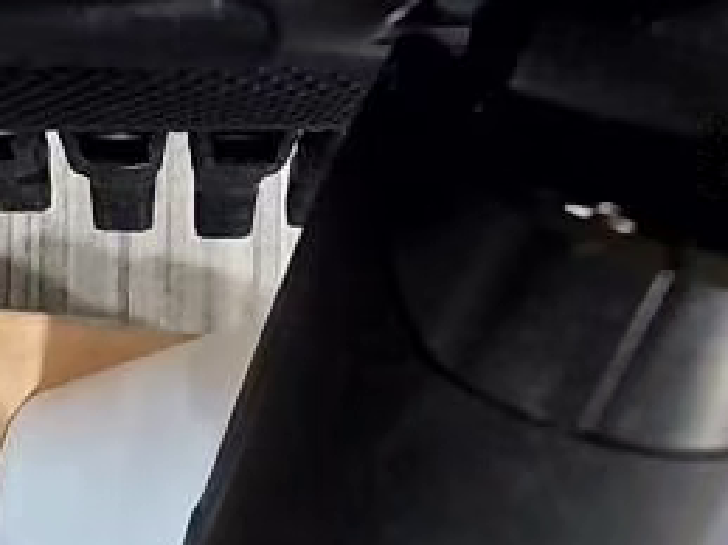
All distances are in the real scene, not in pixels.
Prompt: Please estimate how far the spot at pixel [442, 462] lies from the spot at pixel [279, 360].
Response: Approx. 1.3 cm

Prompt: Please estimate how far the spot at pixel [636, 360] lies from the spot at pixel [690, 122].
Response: Approx. 1.8 cm

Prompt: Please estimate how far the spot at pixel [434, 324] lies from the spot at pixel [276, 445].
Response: Approx. 1.5 cm

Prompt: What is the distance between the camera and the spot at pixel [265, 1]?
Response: Approx. 6.2 cm

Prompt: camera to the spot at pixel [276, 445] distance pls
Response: Approx. 6.1 cm

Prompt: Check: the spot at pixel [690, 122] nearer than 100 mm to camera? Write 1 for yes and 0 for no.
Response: 1

